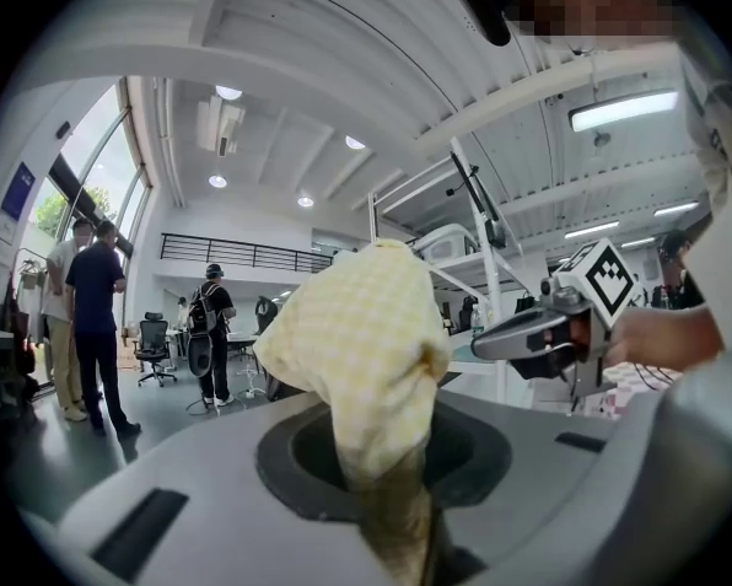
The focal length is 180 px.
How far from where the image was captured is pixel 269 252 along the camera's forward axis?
625.4 centimetres

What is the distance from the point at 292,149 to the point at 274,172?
132.1 centimetres

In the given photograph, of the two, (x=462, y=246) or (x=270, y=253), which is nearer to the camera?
(x=462, y=246)

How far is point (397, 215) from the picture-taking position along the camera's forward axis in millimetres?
1138

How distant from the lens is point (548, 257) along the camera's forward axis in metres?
4.19

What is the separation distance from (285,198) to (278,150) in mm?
2260

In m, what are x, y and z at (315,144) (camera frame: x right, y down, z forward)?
(-1.547, -4.337, 4.481)

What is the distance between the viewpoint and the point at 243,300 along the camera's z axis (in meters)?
6.62

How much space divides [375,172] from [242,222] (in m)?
4.99

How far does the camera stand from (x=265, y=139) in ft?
12.71

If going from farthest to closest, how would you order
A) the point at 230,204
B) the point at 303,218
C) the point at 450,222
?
1. the point at 303,218
2. the point at 230,204
3. the point at 450,222

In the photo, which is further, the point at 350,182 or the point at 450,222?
the point at 350,182

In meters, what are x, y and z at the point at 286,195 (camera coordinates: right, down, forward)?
(-3.207, -3.870, 6.649)

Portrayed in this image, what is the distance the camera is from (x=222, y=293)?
196.3cm

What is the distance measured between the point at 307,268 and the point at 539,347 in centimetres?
752.4

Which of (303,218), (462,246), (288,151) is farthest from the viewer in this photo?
(303,218)

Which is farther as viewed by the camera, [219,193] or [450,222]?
[219,193]

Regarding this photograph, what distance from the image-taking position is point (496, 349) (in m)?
0.15

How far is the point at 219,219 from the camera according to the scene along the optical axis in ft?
16.94

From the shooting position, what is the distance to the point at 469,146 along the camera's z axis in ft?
4.83

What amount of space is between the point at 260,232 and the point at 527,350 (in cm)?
747.4

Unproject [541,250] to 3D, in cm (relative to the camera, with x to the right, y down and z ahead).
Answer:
(513.2, -127.9, 406.2)

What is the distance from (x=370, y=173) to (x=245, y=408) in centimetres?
714.9
